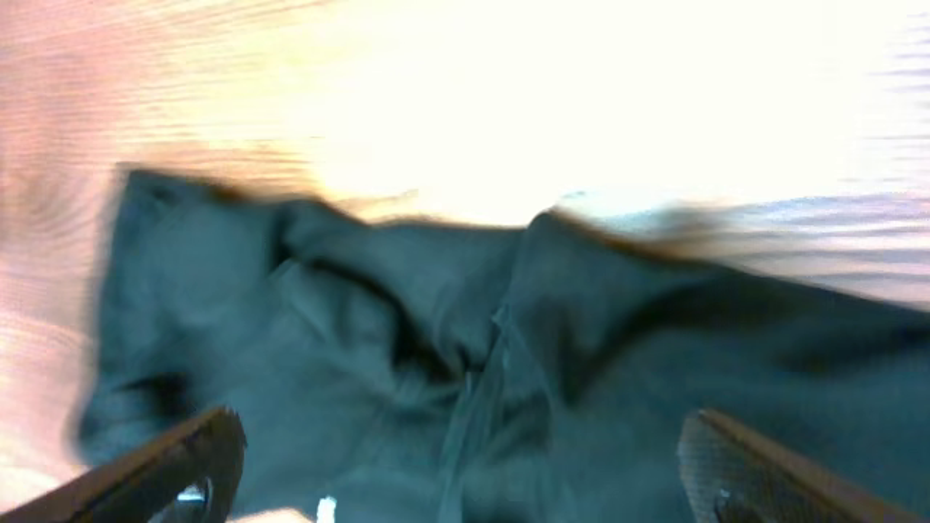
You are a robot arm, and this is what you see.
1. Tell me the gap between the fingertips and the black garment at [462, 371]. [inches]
Distance is 4.5 in.
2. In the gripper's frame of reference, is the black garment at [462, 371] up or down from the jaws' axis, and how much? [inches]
It's 2.3 in down in the gripper's frame.
